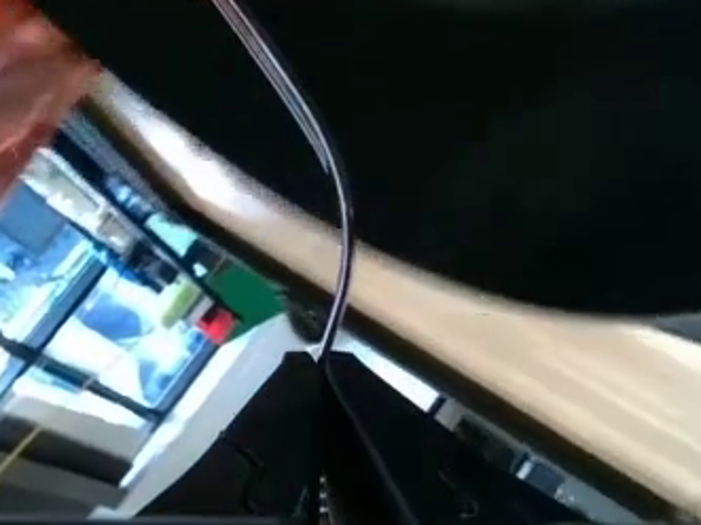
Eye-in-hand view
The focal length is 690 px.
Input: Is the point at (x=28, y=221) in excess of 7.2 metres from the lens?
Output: no
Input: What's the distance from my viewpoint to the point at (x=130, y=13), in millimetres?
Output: approx. 151 millimetres
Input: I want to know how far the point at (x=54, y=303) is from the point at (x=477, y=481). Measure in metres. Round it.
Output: approx. 4.43 metres
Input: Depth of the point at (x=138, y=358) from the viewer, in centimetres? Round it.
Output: approx. 470 centimetres
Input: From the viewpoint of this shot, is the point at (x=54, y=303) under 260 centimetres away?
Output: no
